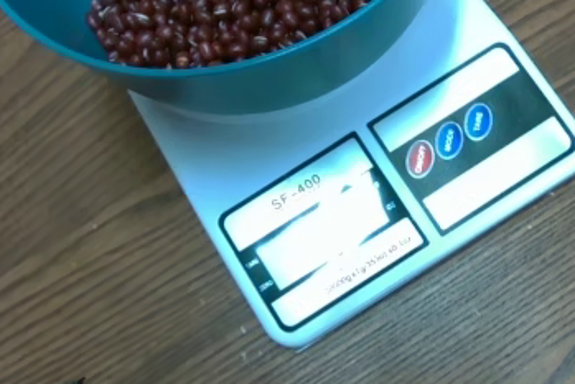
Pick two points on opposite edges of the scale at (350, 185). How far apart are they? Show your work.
True size ~ 15.0 cm
Edges: (205, 228), (515, 40)
Apparent size = sqrt((515 - 205)**2 + (228 - 40)**2) = 363 px
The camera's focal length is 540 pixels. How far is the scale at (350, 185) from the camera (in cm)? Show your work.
Distance from the camera = focal length * true size / apparent size = 540 * 15.0 / 363 = 22.3 cm
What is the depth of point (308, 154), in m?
0.221
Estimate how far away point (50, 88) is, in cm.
26.8
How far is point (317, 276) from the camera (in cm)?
21.2
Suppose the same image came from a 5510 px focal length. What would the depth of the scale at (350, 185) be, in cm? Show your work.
Distance from the camera = focal length * true size / apparent size = 5510 * 15.0 / 363 = 227.7 cm
